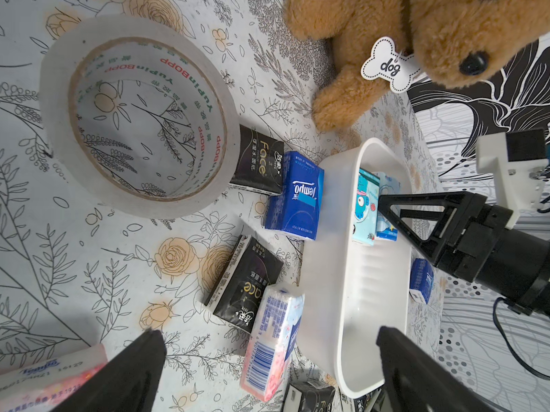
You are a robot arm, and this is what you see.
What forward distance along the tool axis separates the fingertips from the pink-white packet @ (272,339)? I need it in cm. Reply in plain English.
The remaining forward travel before the fingers are even with the pink-white packet @ (272,339) is 5.4 cm.
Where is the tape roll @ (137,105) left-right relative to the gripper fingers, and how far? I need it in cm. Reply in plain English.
The horizontal offset in the image from the tool tip to the tape roll @ (137,105) is 8.8 cm to the left.
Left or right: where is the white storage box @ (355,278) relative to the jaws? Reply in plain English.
With the gripper as reference, the white storage box @ (355,278) sits to the right.
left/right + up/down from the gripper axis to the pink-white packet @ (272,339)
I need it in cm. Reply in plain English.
The in-plane displacement from the gripper axis to the pink-white packet @ (272,339) amounts to 0.5 cm to the right and 7.7 cm down.
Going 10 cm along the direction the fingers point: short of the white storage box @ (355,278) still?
Yep
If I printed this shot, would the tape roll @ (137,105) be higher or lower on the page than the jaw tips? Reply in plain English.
The tape roll @ (137,105) is higher in the shot.
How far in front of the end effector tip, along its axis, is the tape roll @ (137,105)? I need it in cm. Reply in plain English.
The fingertips would draw level with the tape roll @ (137,105) after a forward move of 10.8 cm.
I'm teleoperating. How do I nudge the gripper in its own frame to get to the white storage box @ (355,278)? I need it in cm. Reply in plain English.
In the gripper's own frame, the offset from the fingertips to the white storage box @ (355,278) is 13.1 cm to the right, 15.4 cm down and 20.0 cm forward.
